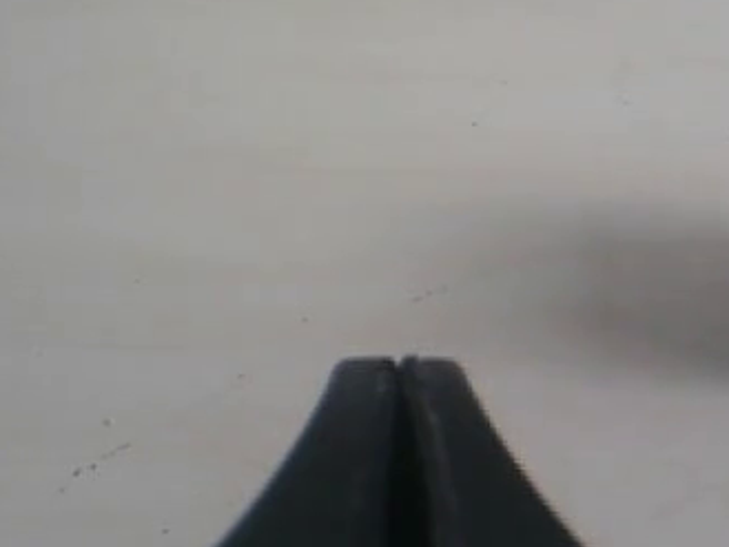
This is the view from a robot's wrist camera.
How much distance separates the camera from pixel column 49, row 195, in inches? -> 17.0 in
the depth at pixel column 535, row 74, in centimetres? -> 48.1 cm
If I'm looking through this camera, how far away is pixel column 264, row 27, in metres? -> 0.525 m
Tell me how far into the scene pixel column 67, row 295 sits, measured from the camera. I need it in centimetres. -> 38.9 cm
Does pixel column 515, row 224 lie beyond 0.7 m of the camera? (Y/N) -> N
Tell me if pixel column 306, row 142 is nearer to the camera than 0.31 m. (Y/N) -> N
